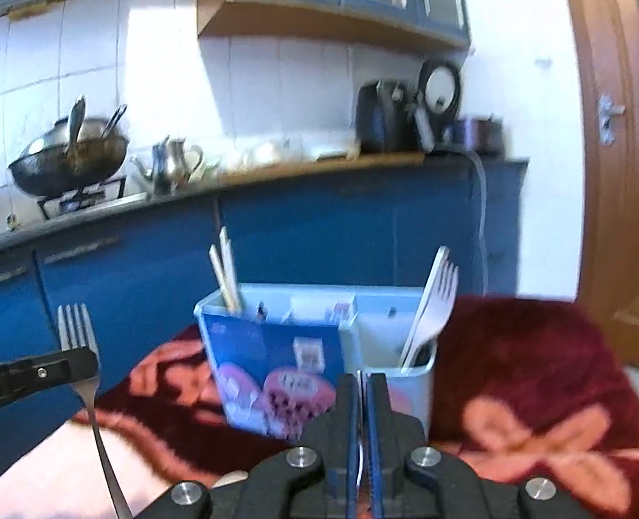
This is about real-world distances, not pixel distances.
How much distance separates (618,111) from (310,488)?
1.467m

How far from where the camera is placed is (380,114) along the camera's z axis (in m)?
1.187

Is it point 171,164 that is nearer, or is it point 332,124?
point 171,164

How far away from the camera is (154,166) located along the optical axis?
102.5 cm

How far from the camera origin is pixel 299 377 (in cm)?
25.8

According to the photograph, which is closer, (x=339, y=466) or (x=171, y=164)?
(x=339, y=466)

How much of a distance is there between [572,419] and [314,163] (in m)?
0.724

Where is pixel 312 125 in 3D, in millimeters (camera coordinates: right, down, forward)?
(-33, -516, 1375)

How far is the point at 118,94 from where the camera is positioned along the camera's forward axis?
0.972 m

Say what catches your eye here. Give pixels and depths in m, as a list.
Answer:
- metal fork (86, 389): 0.179 m
- kettle (172, 166): 1.027 m

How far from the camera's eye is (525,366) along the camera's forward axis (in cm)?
33.4

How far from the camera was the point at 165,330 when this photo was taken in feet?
2.295

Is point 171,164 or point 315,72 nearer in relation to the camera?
point 171,164

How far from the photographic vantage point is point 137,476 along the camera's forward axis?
9.67 inches

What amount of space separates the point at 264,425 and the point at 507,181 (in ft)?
4.457

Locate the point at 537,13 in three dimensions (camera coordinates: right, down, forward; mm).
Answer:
(832, -1029, 1070)

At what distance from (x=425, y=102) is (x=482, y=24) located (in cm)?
51.0

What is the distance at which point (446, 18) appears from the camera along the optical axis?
1.253 m
